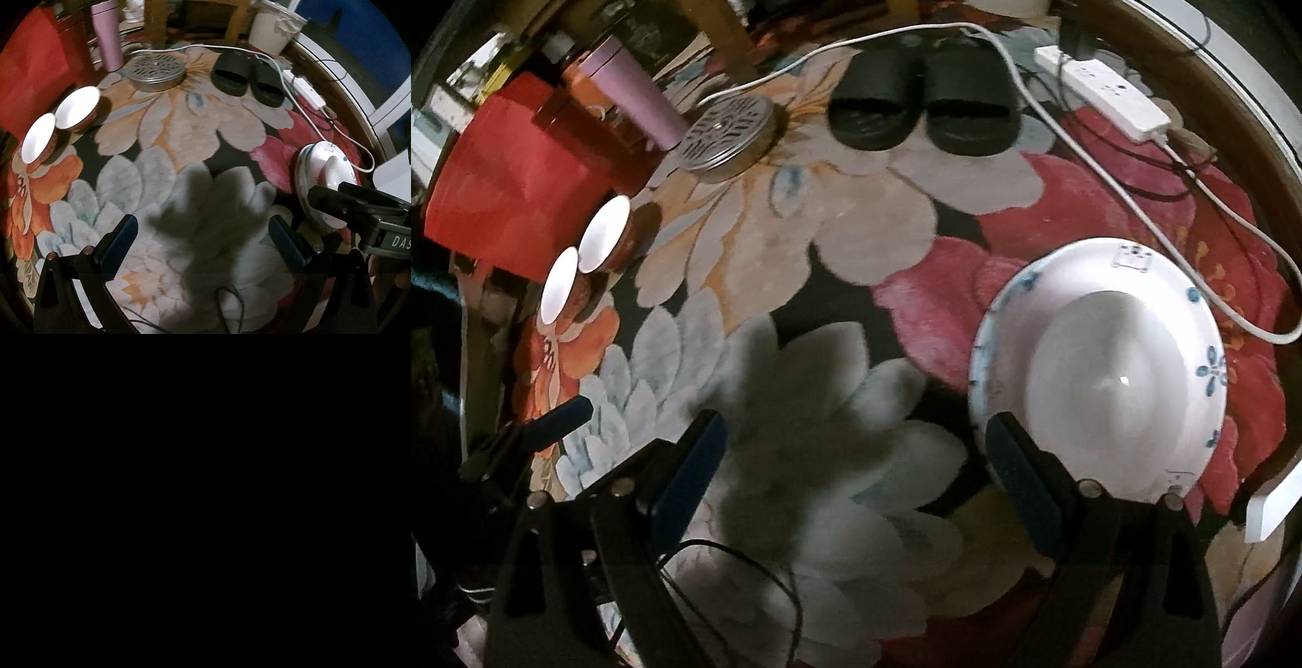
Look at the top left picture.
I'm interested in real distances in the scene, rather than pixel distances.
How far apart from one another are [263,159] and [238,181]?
73 mm

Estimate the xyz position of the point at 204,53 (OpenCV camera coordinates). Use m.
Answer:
(-0.002, -0.377, 0.402)

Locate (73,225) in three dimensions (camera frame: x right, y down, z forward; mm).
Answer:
(-216, 88, 182)

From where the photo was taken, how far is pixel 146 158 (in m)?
0.25

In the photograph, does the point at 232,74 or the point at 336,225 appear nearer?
the point at 336,225

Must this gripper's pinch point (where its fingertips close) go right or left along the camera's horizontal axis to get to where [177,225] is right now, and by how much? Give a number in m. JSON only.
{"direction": "left", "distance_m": 0.040}

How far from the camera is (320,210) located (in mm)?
96

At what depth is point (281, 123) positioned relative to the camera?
1.097ft

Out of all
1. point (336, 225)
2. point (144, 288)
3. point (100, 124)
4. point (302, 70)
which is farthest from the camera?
point (302, 70)

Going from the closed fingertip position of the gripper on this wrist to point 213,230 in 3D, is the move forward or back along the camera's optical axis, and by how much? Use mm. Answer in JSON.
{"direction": "forward", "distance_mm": 94}

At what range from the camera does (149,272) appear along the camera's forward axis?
185mm

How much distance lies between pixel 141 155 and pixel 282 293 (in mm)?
348

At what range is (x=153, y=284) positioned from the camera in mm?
178

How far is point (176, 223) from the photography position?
220mm

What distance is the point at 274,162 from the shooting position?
288 millimetres

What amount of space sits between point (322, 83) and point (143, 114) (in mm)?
692

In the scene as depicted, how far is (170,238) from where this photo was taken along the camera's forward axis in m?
0.21

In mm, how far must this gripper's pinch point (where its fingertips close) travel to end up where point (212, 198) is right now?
112

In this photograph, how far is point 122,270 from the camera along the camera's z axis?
0.581 feet

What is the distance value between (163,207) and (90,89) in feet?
0.92

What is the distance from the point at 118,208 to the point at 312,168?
0.32m

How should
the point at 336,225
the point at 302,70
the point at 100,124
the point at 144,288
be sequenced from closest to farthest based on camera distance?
the point at 144,288
the point at 336,225
the point at 100,124
the point at 302,70

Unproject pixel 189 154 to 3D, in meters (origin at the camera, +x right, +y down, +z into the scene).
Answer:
(-0.026, -0.028, 0.262)

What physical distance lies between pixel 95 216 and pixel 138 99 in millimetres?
241

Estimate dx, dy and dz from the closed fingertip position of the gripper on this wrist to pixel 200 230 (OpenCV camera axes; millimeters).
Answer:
(-6, 51, 91)

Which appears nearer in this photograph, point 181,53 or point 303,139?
point 303,139
